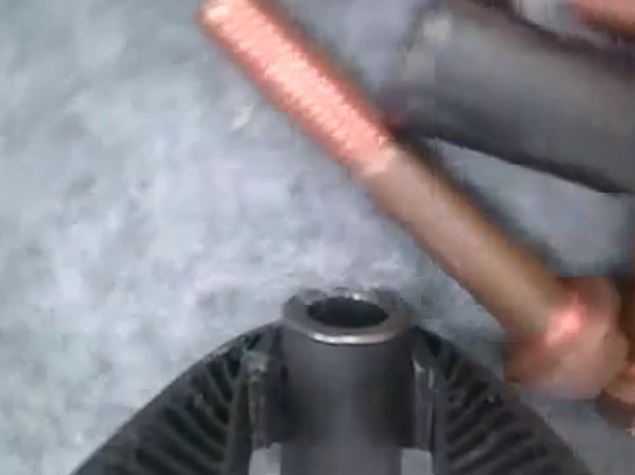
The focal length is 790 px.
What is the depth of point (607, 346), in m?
0.119
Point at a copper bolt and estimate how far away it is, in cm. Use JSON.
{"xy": [560, 321], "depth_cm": 11.9}
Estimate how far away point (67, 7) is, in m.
0.109
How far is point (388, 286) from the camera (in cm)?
12.6
